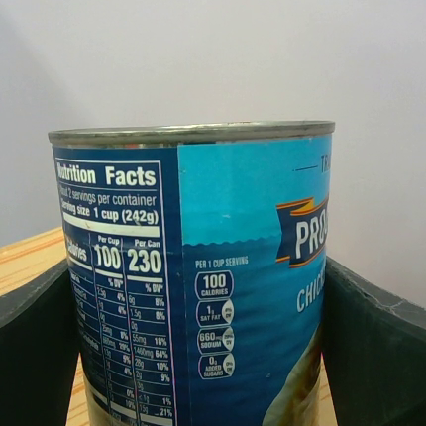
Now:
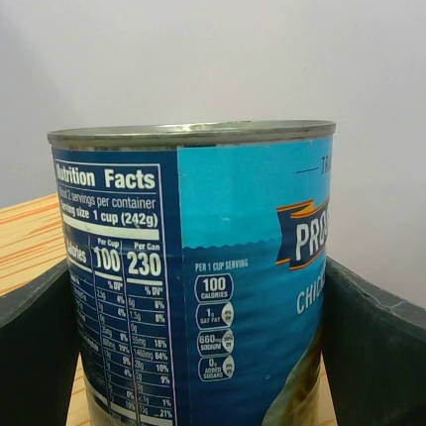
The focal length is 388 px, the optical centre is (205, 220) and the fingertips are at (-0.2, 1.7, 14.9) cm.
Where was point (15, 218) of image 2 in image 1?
[48, 244]
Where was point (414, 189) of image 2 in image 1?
out of view
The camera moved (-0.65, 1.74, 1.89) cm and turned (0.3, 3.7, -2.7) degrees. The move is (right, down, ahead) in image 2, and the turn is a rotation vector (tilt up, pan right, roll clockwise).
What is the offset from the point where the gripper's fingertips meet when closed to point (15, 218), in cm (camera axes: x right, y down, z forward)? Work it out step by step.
In image 1: (48, 244)
Lens distortion: small
Corrected for the turn = (48, 244) rotated by (-0.3, -3.7, 2.7) degrees = (17, 239)
Shift in y = 239 - 218 = 21 px
Pixels from centre = 239 - 220 = 19 px
Depth = (focal length · move down - pixels from centre · move ahead) / shift = (388 · 1.74 - 19 · 1.89) / 21 = (675.12 - 35.91) / 21 = 639.21 / 21 = 30.4 cm
Right of the camera = (x - centre x) · depth / focal length = (15 - 205) · 30.4 / 388 = -14.9 cm
Down from the camera = (y - centre y) · depth / focal length = (218 - 220) · 30.4 / 388 = -0.2 cm
From the fingertips = (right, down, depth) - fingertips = (-14.9, -0.2, 30.4) - (-0.2, 1.7, 14.9) = (-14.7, -1.9, 15.5) cm
Between the fingers? no
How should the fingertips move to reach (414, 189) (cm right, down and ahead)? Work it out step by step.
In image 1: out of view, so can't triangulate
Depth ≈ 31.8 cm
Right of the camera ≈ 17.3 cm
Down from the camera ≈ -2.5 cm
From the fingertips = (right, down, depth) - fingertips = (17.3, -2.5, 31.8) - (-0.2, 1.7, 14.9) = (17.5, -4.2, 16.9) cm
Between the fingers? no
